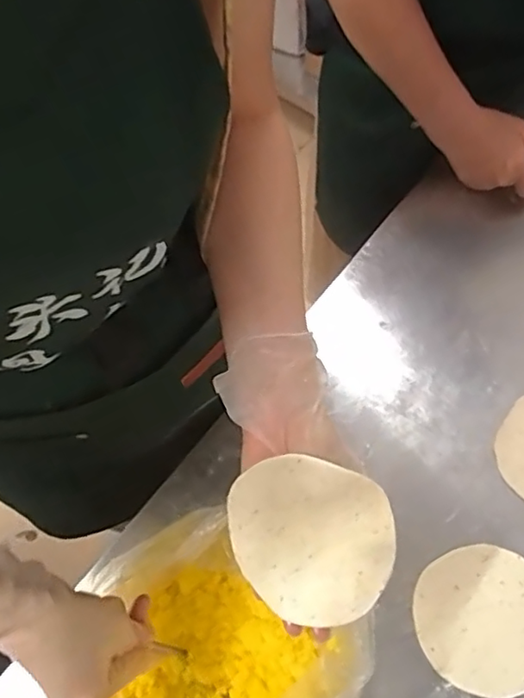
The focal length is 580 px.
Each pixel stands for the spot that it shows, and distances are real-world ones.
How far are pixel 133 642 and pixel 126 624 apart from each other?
0.01m

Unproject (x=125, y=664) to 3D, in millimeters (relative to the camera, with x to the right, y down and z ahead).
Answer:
(-94, 223, 416)

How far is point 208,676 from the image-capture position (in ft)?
1.53

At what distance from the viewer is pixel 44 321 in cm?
33.7

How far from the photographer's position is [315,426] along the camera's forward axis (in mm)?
392

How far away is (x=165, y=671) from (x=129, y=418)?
0.689ft

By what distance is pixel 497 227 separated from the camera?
0.66 m

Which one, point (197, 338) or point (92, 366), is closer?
point (92, 366)

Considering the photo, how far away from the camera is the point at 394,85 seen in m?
0.61

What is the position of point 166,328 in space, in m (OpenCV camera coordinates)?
(-0.069, -0.014, 0.453)

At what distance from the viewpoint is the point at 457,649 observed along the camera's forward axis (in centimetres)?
47.4

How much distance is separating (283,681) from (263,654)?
0.03 m

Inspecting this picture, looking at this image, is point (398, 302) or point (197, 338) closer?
point (197, 338)

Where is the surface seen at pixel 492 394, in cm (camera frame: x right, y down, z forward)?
(23.4, 4.6, 56.3)

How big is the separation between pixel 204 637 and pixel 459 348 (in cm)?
36.6

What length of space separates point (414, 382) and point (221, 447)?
20.6 cm

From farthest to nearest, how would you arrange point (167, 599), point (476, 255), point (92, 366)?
1. point (476, 255)
2. point (167, 599)
3. point (92, 366)

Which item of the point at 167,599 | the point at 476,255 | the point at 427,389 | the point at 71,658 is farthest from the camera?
the point at 476,255

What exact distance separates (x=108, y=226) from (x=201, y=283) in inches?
5.98

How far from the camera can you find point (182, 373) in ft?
1.67

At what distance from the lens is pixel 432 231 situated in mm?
660

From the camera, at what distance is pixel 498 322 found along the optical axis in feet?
1.98

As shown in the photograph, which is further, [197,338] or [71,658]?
[197,338]
